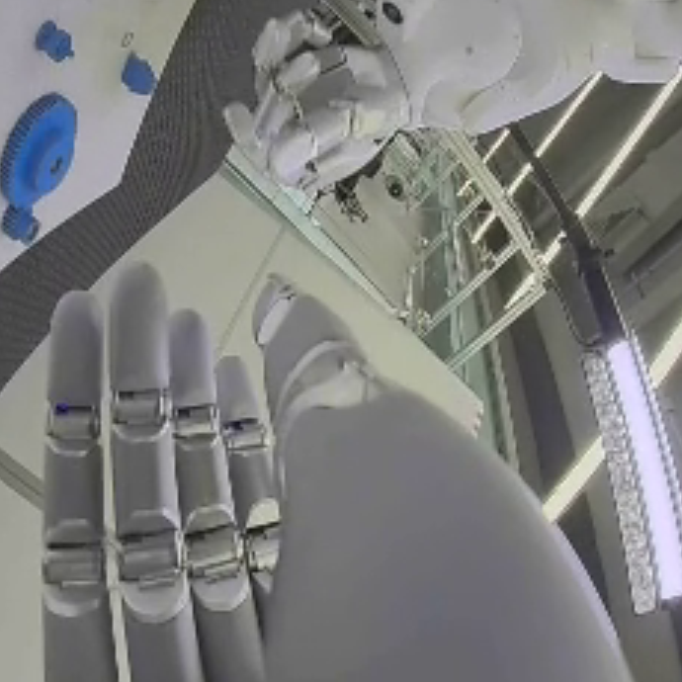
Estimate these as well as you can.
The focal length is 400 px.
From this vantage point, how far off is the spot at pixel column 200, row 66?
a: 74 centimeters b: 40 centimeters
b
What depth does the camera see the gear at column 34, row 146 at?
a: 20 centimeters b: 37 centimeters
a
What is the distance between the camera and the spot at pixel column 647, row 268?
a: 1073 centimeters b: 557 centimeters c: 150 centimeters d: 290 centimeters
d
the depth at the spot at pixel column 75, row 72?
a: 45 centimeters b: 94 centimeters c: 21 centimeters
c
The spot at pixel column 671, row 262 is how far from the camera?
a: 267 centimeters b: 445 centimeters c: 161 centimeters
a
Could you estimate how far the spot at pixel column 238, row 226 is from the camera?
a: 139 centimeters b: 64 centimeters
a
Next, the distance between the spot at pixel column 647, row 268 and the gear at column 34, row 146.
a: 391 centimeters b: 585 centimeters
a
